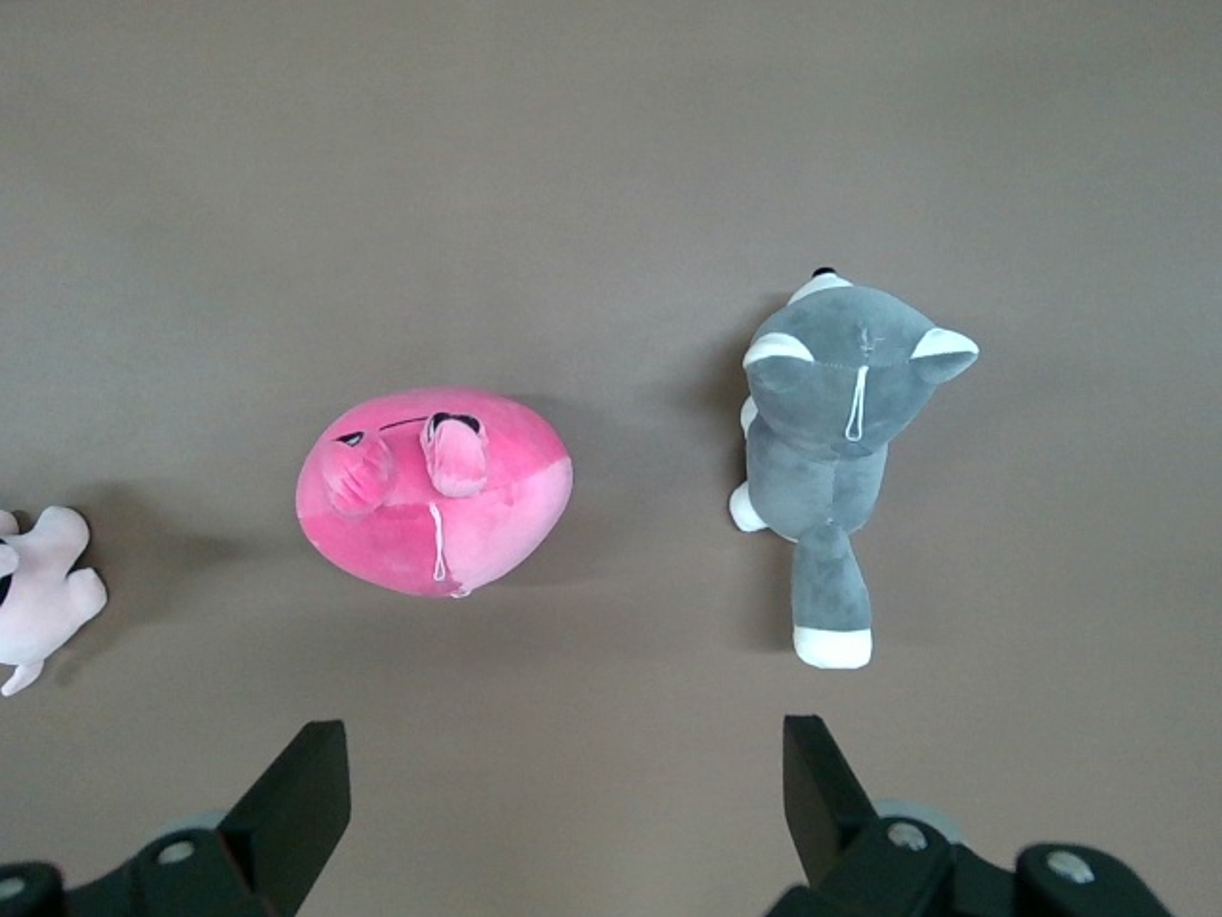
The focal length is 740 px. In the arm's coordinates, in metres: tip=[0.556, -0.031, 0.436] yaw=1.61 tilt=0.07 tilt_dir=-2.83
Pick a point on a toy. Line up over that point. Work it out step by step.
Toy: at (430, 488)
Where the gripper would land: (608, 510)
Gap right in the picture ≈ -0.104 m
Gap up in the picture ≈ 0.032 m
Picture right, in the arm's axes = (cos(yaw), sin(yaw)) = (cos(1.61), sin(1.61)) = (-0.039, 0.999)
Picture up, in the arm's axes = (-sin(yaw), cos(yaw)) = (-0.999, -0.039)
Move = gap right * picture right + gap up * picture up = -0.104 * (-0.039, 0.999) + 0.032 * (-0.999, -0.039) = (-0.028, -0.105) m
Goal = tip + move = (0.556, -0.031) + (-0.028, -0.105) = (0.528, -0.136) m
Distance to move = sqrt((-0.028)^2 + (-0.105)^2) = 0.109 m
Already lined up (within 0.02 m)? 0.109 >= 0.02, so no
